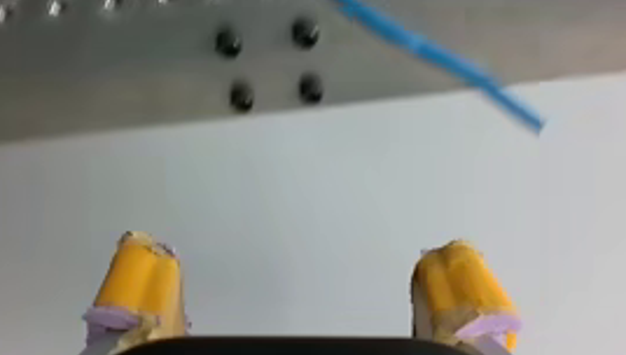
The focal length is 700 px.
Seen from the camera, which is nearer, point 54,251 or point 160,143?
point 160,143

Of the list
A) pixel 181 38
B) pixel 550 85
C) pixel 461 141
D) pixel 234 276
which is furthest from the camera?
pixel 234 276

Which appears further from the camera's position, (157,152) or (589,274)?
(589,274)

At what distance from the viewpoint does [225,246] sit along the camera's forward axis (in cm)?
37.5

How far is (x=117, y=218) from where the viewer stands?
0.347 metres

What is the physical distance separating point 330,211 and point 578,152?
0.404ft

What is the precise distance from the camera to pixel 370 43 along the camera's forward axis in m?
0.276

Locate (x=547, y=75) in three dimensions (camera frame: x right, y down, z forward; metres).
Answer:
(0.098, -0.043, 0.298)

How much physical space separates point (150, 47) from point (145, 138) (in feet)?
0.171

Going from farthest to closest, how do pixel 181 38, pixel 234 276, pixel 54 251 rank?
1. pixel 234 276
2. pixel 54 251
3. pixel 181 38

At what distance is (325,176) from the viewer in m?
0.339

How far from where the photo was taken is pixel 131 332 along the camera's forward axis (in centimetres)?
11.0

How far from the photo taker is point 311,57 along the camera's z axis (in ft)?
0.915

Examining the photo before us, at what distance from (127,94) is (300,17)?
0.259 feet

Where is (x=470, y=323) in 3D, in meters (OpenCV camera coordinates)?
(0.024, 0.022, 0.110)

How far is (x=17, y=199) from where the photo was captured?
32.9cm

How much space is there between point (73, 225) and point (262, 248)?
0.323 feet

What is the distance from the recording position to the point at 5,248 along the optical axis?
0.358 meters

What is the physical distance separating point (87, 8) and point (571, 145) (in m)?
0.227

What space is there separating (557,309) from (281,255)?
0.532 ft

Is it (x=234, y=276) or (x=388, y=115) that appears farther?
(x=234, y=276)

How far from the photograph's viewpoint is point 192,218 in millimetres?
353

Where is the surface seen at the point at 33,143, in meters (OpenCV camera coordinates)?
(-0.121, -0.015, 0.303)
